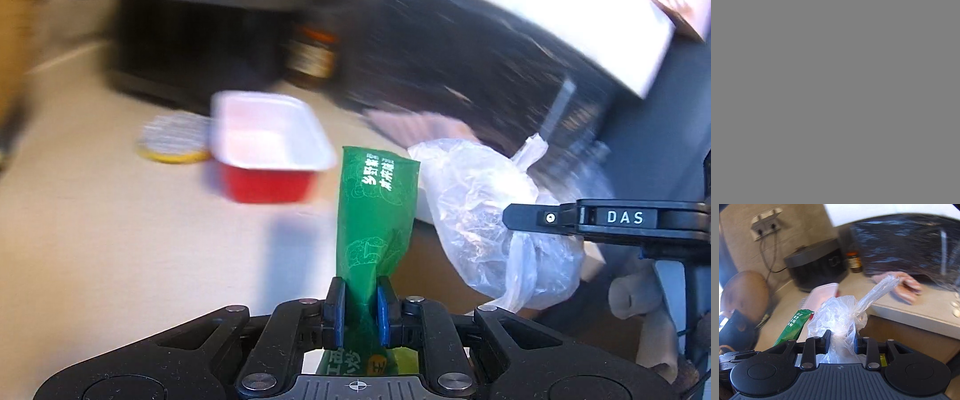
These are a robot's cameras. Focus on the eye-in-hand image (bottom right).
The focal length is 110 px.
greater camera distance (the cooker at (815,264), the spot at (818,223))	The spot at (818,223).
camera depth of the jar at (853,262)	57.9 centimeters.
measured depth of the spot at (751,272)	46.8 centimeters.
